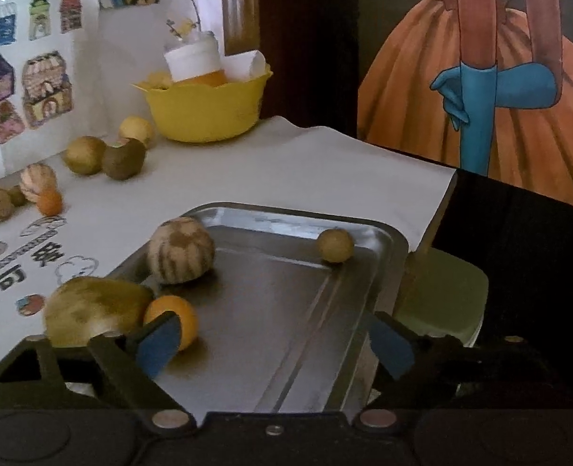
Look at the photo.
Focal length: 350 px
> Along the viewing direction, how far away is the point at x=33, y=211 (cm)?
Roughly 35.8cm.
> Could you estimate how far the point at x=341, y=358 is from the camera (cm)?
19.2cm, roughly.
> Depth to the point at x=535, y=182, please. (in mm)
About 572mm.
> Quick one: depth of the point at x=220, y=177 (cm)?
Maybe 41.6cm.
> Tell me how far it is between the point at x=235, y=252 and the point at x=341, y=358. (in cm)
About 13.4cm apart.
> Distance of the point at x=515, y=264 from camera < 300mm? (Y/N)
N
